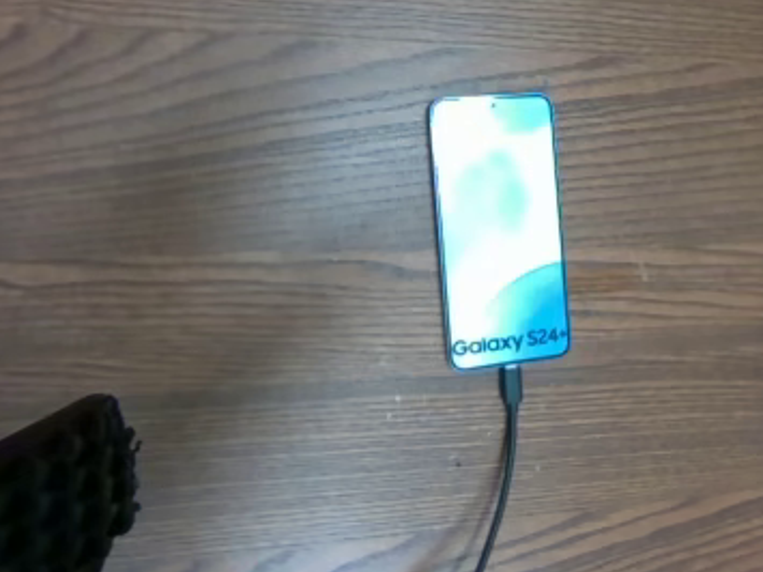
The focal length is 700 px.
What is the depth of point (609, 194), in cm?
43.9
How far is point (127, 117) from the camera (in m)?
0.366
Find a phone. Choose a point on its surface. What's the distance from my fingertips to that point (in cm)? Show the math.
Where the fingertips would meet: pixel (459, 436), depth ≈ 9.5 cm
Phone: pixel (504, 293), depth ≈ 41.1 cm
Forward = object depth - fingertip depth = 41.1 - 9.5 = 31.6 cm
Right of the fingertips ≈ 2.3 cm
Down from the fingertips ≈ 2.8 cm
Straight-line distance = sqrt(forward^2 + right^2 + down^2) = sqrt(31.6^2 + 2.3^2 + 2.8^2) = 31.8 cm
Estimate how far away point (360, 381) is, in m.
0.396
